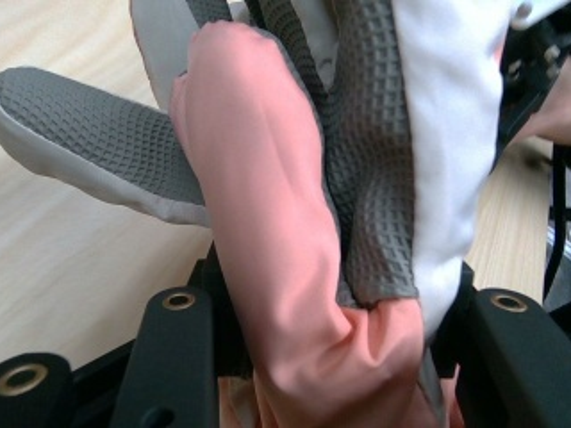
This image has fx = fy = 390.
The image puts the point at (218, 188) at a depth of 6.7 centimeters.
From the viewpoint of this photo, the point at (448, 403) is 7.8 centimeters away.
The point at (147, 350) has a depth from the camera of 5.9 centimeters.
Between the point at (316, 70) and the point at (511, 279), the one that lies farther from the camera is the point at (511, 279).
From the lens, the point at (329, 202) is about 7.0 centimeters away.
